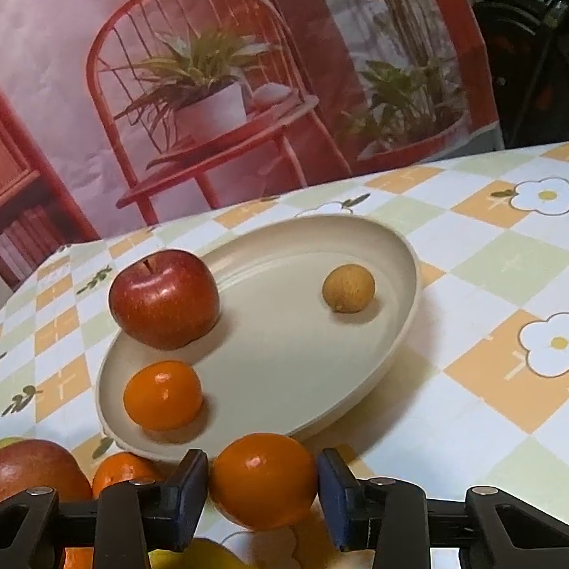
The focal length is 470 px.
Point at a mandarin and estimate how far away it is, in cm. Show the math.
Pixel: (161, 395)
Edge pixels: (149, 365), (176, 430)
Apparent span = √((176 − 149)² + (430 − 365)²) = 70 px
True span ≈ 3.6 cm
Depth = focal length × true span ÷ apparent span = 470 × 3.6 ÷ 70 = 24.2 cm
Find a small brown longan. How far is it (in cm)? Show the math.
Pixel: (348, 287)
Edge pixels: (322, 289), (375, 289)
Apparent span = 375 − 322 = 53 px
True span ≈ 2.9 cm
Depth = focal length × true span ÷ apparent span = 470 × 2.9 ÷ 53 = 25.7 cm
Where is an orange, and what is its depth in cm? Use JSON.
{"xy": [261, 480], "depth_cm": 13.3}
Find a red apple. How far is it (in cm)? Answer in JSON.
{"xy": [165, 298], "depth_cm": 26.9}
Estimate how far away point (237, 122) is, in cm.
86.1
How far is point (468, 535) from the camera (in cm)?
8.2
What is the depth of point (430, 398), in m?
0.200
